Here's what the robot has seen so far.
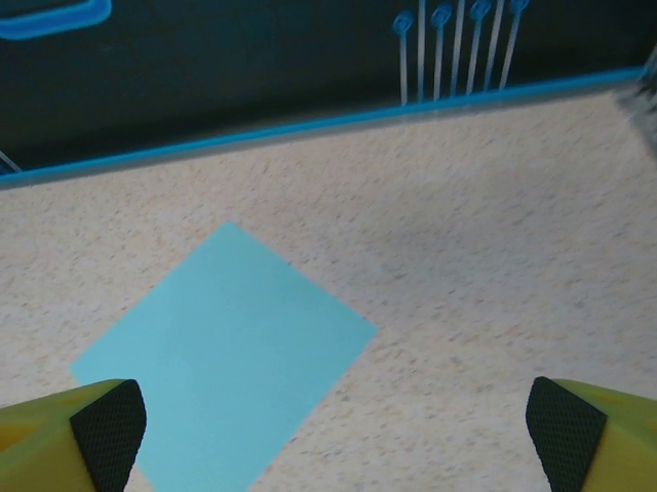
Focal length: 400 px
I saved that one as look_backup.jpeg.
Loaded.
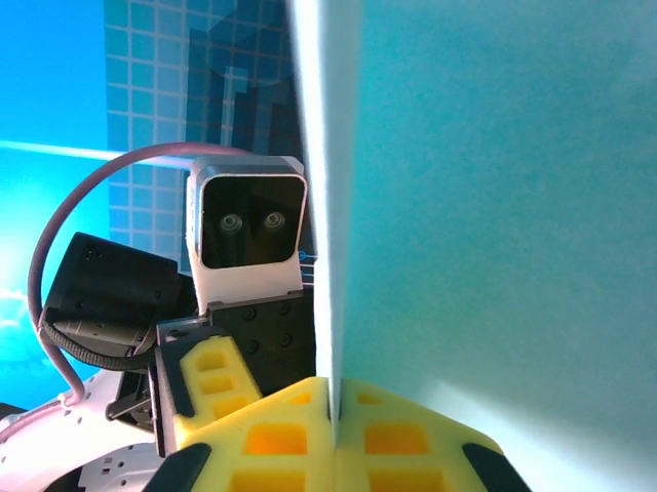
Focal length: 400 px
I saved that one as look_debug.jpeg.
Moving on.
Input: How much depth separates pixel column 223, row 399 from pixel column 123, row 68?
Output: Approximately 431 mm
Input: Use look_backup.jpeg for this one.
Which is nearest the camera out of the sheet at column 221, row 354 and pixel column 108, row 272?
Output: The sheet at column 221, row 354
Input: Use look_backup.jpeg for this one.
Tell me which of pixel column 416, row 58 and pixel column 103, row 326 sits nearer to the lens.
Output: Pixel column 103, row 326
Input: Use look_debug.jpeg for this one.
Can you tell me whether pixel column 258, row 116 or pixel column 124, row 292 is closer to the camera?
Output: Pixel column 124, row 292
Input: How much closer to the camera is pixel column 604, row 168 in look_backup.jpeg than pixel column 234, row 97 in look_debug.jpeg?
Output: 240 mm
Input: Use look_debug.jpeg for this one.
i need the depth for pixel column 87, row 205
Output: Approximately 606 mm
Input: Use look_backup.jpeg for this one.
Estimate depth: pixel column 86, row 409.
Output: Approximately 73 mm
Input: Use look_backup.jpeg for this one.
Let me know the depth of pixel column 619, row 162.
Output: Approximately 361 mm
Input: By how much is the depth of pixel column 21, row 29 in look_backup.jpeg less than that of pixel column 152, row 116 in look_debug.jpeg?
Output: 210 mm
